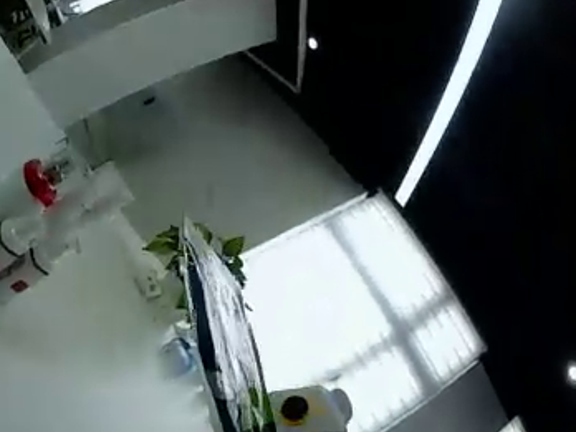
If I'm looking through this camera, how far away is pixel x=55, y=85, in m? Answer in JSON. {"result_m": 2.085}
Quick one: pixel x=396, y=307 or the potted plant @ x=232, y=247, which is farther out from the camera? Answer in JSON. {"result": "pixel x=396, y=307"}
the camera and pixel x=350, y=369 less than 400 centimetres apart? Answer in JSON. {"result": true}
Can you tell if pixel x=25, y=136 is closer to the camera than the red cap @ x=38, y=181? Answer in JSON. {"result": false}
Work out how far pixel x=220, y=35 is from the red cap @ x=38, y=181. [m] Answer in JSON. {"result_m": 2.843}
